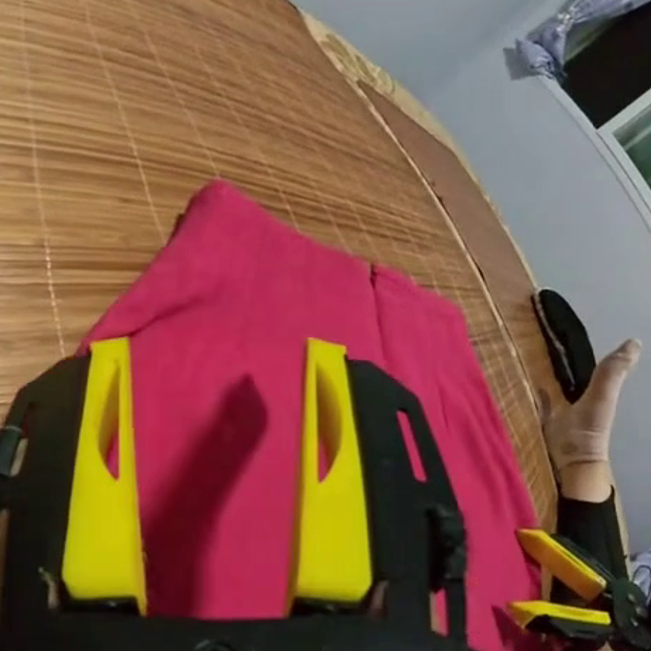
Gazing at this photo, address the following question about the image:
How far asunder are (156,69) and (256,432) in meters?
0.508

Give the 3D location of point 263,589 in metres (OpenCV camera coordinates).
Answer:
(-0.035, 0.191, 0.249)

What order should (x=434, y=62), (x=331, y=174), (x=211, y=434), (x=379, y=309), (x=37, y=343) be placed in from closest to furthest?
(x=37, y=343) < (x=211, y=434) < (x=379, y=309) < (x=331, y=174) < (x=434, y=62)

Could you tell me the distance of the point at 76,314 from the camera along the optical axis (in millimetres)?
236

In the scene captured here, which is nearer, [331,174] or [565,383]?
[331,174]

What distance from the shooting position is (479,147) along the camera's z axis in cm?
332.9

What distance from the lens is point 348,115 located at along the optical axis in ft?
3.158

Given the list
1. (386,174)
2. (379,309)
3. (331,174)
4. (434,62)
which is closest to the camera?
(379,309)

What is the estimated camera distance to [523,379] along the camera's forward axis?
1000 millimetres

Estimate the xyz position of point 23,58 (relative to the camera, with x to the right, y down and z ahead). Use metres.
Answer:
(-0.307, -0.310, 0.296)

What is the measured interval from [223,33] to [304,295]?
0.710 metres

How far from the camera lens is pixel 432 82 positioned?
11.087 feet

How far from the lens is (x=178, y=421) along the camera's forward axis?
0.258 m

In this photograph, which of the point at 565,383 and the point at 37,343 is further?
the point at 565,383

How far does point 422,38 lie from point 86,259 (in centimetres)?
358.4

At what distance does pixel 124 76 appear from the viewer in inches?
15.95

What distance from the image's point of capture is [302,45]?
1.089 meters

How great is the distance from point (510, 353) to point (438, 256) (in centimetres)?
33.2

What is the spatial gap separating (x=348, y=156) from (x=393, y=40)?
2789 millimetres

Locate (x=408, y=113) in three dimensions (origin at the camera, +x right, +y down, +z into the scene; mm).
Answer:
(415, -939, 1682)

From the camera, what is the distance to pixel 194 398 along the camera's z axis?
0.906 feet

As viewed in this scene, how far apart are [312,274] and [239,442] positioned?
0.671 feet

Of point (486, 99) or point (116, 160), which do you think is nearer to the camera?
point (116, 160)
